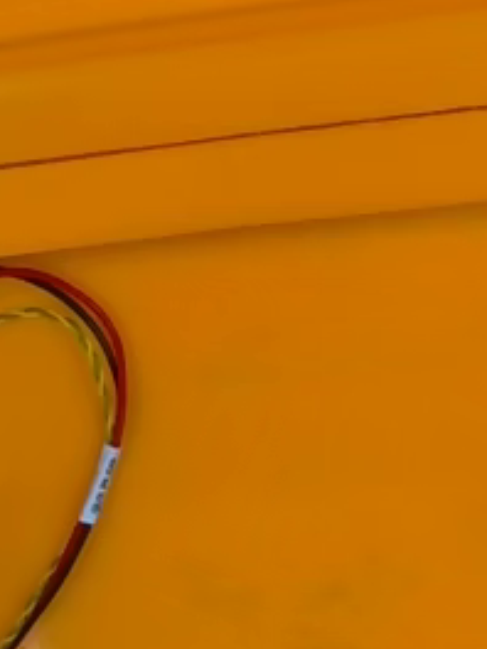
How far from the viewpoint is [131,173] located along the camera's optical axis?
0.168m

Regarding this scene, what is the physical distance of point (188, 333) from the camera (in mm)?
243

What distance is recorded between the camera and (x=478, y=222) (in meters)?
0.233

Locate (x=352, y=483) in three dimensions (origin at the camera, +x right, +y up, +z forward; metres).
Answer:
(0.029, -0.042, 0.254)

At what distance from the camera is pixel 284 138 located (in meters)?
0.165

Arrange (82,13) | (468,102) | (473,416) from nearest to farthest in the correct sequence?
(468,102) < (82,13) < (473,416)

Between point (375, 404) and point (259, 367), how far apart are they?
0.031 m

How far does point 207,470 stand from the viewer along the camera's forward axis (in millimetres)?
254

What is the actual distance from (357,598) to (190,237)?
0.360ft

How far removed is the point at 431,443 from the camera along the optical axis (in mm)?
250

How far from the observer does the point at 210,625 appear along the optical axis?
26.8 centimetres

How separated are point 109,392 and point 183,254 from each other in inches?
1.61

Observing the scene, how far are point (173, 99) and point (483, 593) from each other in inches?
6.58

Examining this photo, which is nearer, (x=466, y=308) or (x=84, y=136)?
(x=84, y=136)

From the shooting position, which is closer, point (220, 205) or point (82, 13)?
point (220, 205)

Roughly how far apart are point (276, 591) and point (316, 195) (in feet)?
0.447

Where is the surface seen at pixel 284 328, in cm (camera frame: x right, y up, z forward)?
(1.0, -0.1, 24.2)

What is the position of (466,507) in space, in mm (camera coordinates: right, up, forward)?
(59, -49, 255)

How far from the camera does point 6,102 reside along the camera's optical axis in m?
0.165

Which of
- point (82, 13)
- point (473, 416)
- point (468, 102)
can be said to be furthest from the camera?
point (473, 416)

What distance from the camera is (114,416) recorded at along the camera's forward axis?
9.82 inches

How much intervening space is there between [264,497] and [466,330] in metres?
0.068
